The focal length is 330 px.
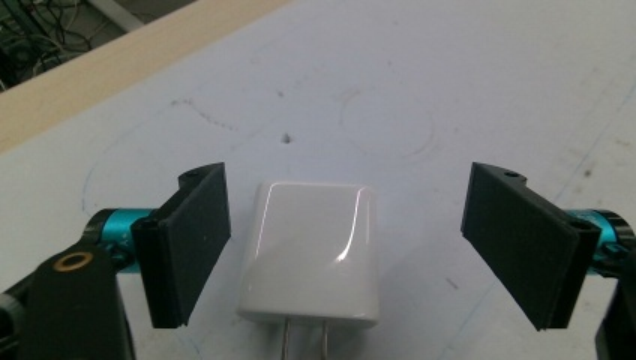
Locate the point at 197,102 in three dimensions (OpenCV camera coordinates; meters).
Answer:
(-0.068, -0.044, 0.183)

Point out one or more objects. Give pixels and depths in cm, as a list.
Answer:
- pale mat (450, 90): 18.8 cm

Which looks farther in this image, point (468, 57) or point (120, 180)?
point (468, 57)

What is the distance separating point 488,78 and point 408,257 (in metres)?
0.125

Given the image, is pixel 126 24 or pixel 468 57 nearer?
pixel 468 57

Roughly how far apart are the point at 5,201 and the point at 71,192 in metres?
0.029

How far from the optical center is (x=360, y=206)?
0.121 metres

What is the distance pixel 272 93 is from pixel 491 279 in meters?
0.143

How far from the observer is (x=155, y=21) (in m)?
0.231

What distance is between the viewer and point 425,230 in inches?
5.67

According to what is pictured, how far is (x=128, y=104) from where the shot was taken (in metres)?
0.182

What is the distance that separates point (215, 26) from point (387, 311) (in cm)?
20.6

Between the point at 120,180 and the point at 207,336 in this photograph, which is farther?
the point at 120,180

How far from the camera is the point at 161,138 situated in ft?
0.556

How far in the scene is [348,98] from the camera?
0.184m

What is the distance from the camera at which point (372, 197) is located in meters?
0.124

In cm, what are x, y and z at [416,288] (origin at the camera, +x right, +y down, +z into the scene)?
(3.9, 4.4, 13.1)

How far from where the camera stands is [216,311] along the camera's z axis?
12.6cm
